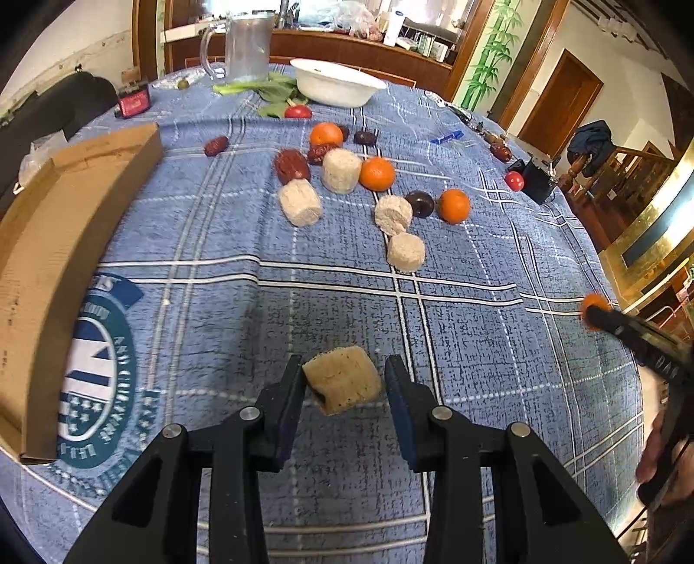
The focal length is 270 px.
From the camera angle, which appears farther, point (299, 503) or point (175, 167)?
point (175, 167)

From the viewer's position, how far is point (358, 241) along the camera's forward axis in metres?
0.195

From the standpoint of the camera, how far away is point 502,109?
0.741 m

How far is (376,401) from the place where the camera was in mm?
137

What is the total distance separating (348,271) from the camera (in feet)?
0.584

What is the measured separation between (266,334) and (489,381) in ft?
0.481

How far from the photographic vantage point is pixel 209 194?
0.631 feet

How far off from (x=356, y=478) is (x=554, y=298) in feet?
0.821

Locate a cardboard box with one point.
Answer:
(65, 243)

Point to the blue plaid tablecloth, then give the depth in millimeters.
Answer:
(456, 330), 171 millimeters

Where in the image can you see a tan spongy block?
(343, 380)

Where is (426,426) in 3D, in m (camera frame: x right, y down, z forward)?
(0.026, 0.043, 0.075)

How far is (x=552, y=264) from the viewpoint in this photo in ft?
0.772

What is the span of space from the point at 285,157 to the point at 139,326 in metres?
0.170

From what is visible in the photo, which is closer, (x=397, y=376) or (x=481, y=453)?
(x=481, y=453)

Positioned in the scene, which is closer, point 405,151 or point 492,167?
point 405,151

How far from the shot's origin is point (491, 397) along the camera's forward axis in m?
0.148

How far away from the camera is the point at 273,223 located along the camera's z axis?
0.615ft

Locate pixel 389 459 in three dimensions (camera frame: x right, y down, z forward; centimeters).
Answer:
(2.3, 8.9, 12.0)

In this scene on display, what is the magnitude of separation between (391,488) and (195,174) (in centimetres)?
28.4
